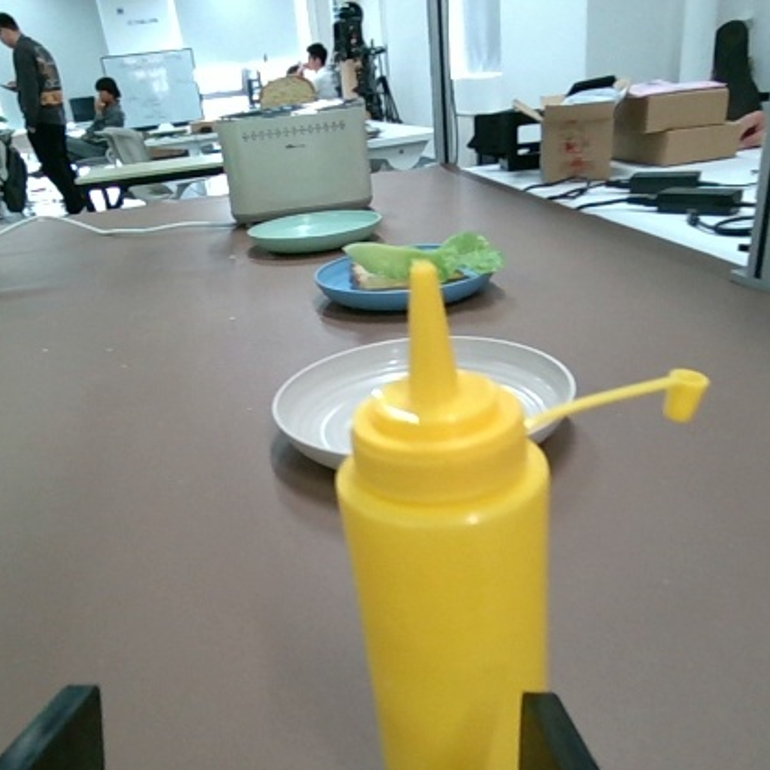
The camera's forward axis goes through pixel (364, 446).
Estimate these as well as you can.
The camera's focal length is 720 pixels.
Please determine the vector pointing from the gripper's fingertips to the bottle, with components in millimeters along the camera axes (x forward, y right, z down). (-22, 26, -54)
